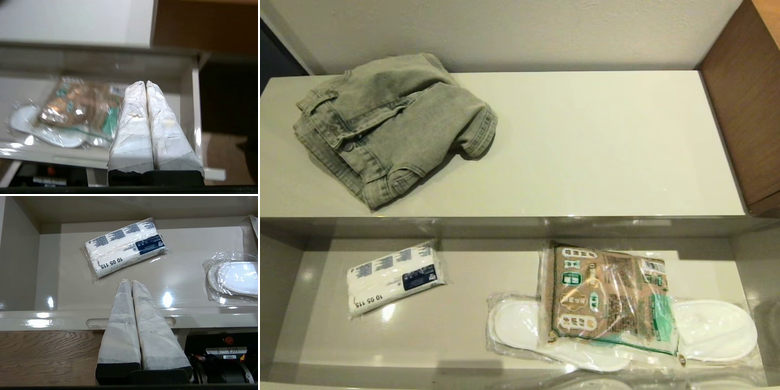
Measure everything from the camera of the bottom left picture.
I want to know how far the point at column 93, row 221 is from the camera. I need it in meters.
0.489
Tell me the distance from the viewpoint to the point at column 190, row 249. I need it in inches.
19.2
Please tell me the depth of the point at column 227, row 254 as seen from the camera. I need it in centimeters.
48.2
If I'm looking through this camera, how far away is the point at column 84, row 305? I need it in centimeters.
44.2
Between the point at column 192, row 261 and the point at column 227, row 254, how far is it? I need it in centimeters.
9.0
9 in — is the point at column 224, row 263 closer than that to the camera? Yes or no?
No
